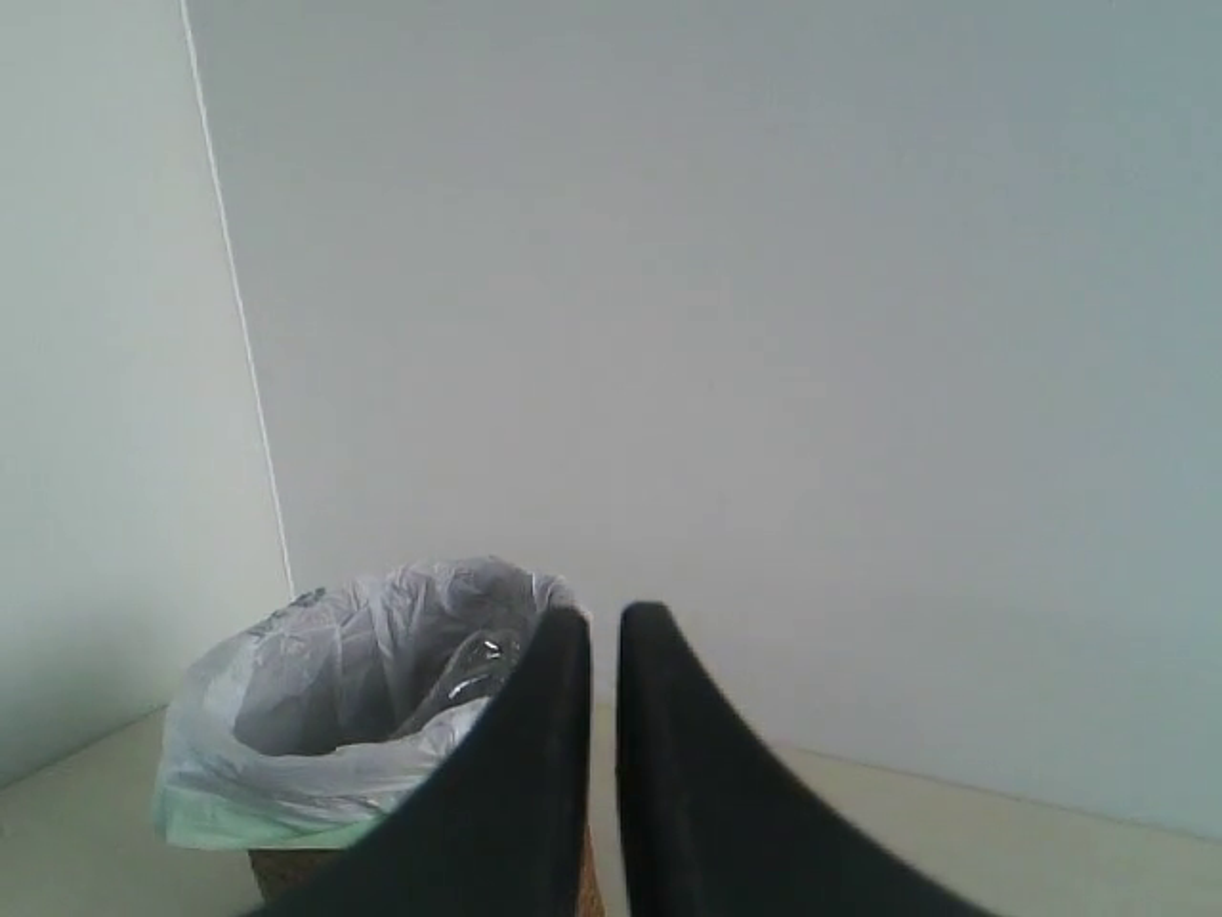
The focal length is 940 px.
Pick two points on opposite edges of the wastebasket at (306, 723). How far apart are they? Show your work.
True size ≈ 27.4 cm
Edge pixels: (183, 847), (472, 558)
Apparent size = √((472 - 183)² + (847 - 558)²) = 409 px
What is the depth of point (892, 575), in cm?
78.0
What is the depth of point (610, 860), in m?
0.746
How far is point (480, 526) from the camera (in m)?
1.035
